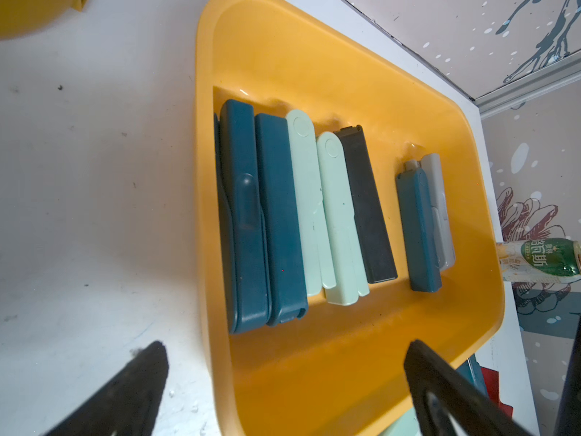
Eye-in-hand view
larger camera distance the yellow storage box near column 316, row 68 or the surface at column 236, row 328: The yellow storage box near column 316, row 68.
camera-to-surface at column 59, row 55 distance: 14 cm.
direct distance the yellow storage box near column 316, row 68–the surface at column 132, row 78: 13 cm.
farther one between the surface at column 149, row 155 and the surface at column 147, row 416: The surface at column 149, row 155.
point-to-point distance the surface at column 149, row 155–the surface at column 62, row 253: 7 cm.
